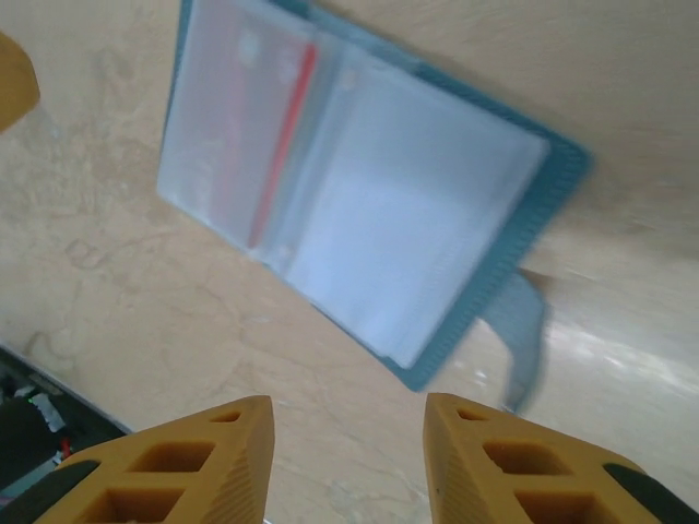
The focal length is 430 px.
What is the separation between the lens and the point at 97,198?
24.9 cm

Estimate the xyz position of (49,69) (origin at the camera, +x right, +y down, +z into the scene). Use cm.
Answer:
(-16.3, -10.4, 23.4)

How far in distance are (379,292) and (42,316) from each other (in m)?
0.32

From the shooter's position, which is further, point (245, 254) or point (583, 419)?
point (245, 254)

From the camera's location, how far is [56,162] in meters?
0.26

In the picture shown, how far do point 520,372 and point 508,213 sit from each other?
0.06 metres

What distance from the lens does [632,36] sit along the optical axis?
107mm

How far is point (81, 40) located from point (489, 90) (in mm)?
204

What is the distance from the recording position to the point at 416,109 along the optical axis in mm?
134

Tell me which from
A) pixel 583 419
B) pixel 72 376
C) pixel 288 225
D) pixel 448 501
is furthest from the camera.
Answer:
pixel 72 376

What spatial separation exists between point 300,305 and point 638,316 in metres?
0.13

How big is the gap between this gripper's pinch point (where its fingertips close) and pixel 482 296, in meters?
0.07

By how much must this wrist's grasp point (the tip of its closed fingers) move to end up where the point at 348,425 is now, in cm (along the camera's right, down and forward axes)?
(0.0, 4.4, 10.8)

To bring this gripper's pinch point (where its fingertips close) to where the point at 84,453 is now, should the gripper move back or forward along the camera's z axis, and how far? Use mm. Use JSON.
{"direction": "back", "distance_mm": 27}

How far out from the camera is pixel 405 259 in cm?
15.2

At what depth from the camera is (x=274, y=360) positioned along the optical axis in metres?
0.21

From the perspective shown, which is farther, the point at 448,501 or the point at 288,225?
the point at 288,225

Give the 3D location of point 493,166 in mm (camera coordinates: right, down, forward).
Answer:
(43, -28, 128)

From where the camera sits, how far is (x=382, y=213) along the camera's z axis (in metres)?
0.15

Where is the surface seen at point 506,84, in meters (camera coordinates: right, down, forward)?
(0.046, -0.051, 0.124)

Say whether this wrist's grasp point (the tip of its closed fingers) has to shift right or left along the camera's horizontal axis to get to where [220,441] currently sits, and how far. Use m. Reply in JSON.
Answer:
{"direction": "left", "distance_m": 0.022}

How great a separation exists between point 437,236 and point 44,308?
1.097 ft

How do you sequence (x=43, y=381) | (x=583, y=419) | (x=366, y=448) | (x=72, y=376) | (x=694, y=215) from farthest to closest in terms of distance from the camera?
(x=43, y=381)
(x=72, y=376)
(x=366, y=448)
(x=583, y=419)
(x=694, y=215)

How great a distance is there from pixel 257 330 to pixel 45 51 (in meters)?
0.19

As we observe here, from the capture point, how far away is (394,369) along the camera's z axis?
16.9cm

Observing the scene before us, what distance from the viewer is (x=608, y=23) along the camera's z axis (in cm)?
10.8
